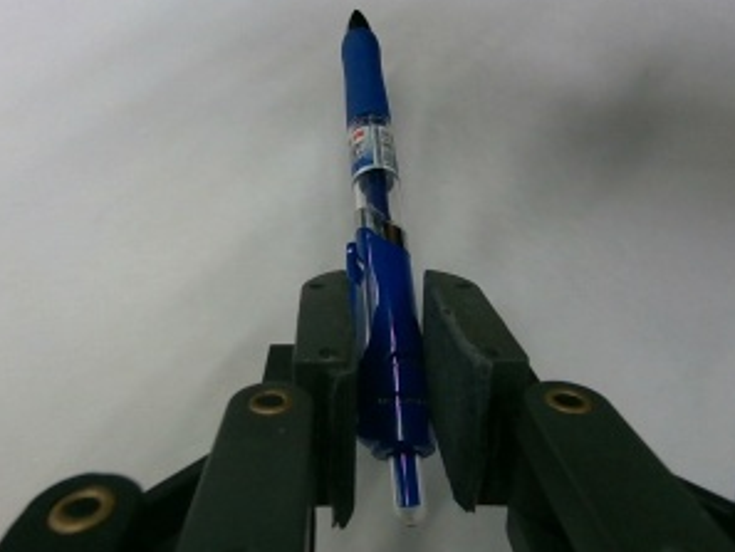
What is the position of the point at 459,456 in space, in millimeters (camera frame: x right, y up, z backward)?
(14, -27, -81)

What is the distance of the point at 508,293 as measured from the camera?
0.144 metres

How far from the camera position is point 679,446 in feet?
0.395

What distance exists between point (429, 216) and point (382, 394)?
3.17 inches

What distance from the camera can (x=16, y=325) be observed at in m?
0.136

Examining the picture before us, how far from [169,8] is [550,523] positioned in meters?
0.249

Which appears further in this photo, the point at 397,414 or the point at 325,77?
the point at 325,77

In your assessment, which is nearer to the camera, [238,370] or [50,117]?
[238,370]

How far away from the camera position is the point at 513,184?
16.9 centimetres

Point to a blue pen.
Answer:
(379, 268)

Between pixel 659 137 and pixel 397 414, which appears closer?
pixel 397 414

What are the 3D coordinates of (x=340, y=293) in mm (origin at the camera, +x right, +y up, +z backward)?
(-5, -3, -95)

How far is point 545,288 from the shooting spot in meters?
0.145

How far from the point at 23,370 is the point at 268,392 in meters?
0.093

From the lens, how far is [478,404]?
0.076 meters

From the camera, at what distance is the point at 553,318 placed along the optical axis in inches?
5.50

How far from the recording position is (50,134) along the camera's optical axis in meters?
0.181

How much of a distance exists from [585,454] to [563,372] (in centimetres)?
7.2
